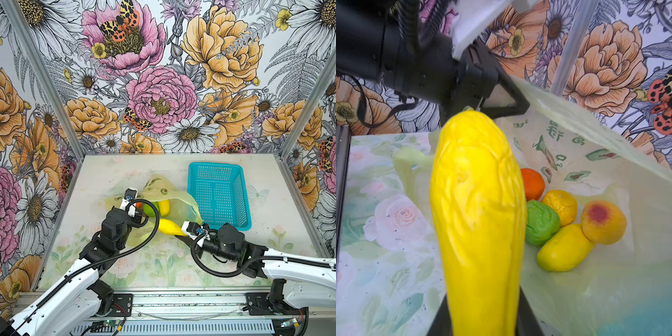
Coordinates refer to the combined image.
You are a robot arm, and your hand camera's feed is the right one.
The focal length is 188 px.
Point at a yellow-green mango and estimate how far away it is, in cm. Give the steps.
Pixel: (565, 249)
Endpoints: (545, 269), (583, 233)
Span in the image = sqrt((583 - 545)^2 + (269 - 233)^2) = 52 px
Physical span: about 9.0 cm
Depth = focal length * physical span / span in the image = 188 * 9.0 / 52 = 32.5 cm
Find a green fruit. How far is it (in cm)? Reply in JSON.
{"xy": [541, 222], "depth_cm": 32.7}
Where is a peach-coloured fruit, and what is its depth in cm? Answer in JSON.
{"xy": [604, 221], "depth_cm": 30.9}
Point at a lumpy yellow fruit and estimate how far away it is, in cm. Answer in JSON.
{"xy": [560, 206], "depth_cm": 36.2}
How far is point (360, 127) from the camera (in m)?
0.554
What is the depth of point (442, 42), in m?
0.154
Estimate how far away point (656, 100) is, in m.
0.496
